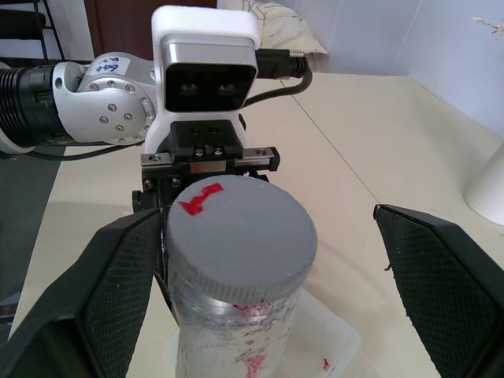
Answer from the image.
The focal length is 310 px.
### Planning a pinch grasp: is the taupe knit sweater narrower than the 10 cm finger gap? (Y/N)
taupe knit sweater not found

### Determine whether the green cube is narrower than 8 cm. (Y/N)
not found

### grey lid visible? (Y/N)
Y

